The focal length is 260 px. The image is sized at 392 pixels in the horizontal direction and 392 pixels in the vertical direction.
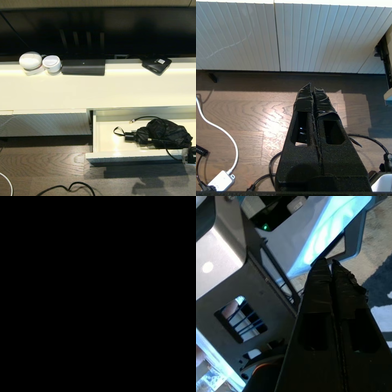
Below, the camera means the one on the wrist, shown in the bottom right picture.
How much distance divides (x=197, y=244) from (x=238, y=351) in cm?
15.6

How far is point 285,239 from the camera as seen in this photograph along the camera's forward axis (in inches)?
22.09

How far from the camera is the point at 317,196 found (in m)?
0.425

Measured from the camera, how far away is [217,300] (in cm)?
32.7

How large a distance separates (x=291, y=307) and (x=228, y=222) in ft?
0.377

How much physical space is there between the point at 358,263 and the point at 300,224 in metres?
0.369

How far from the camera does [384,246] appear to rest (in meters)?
0.702

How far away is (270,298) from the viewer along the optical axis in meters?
0.301

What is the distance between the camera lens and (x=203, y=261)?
301 millimetres

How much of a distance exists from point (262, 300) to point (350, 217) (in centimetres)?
22.5

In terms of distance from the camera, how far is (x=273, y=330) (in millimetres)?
323

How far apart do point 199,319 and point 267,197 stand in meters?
0.502

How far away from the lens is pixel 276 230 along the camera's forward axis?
0.567 meters

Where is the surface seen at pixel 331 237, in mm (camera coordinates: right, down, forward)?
(71, -106, 493)

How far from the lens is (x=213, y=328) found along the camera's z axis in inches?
14.00

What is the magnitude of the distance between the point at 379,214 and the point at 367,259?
0.163 meters

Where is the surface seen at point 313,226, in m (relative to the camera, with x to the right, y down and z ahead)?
(0.035, -0.125, 0.484)

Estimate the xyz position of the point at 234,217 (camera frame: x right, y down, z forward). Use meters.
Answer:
(-0.067, -0.086, 0.294)
